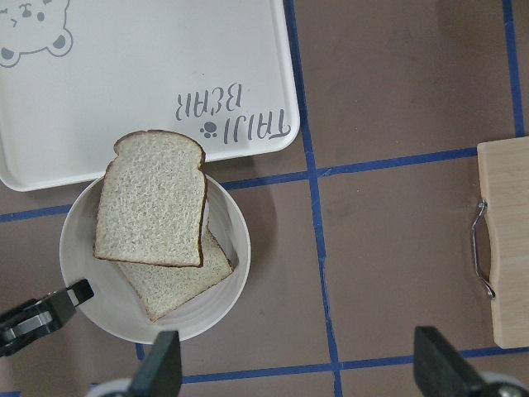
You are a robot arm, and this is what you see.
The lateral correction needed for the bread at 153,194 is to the left.
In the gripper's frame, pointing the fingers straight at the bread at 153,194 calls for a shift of 12.4 centimetres to the left and 3.7 centimetres up.
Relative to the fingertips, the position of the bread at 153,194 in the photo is higher.
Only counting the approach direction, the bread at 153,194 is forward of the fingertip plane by 22.4 centimetres.
